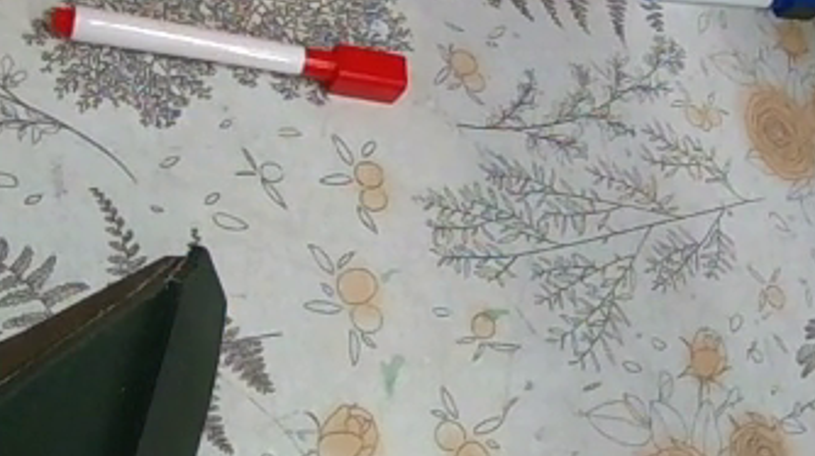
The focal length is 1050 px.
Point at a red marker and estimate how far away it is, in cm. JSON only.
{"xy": [359, 74], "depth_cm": 32.6}
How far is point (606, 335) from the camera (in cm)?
35.1
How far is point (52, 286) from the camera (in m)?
0.262
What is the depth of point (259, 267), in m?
0.294
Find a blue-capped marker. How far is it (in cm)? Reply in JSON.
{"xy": [791, 1], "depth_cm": 47.2}
